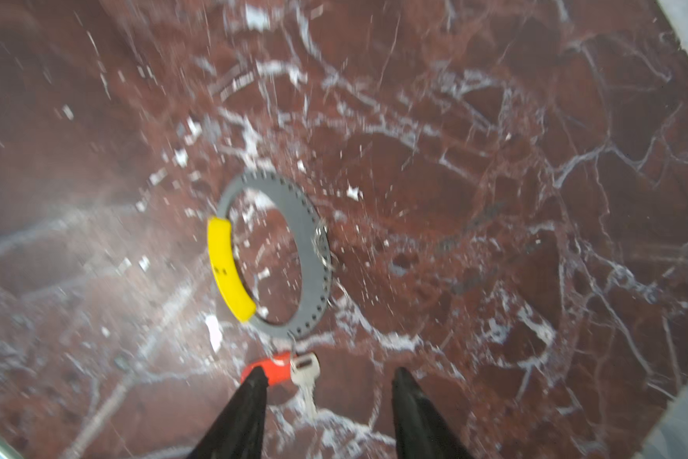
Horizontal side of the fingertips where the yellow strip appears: left
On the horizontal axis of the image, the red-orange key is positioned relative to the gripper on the left.
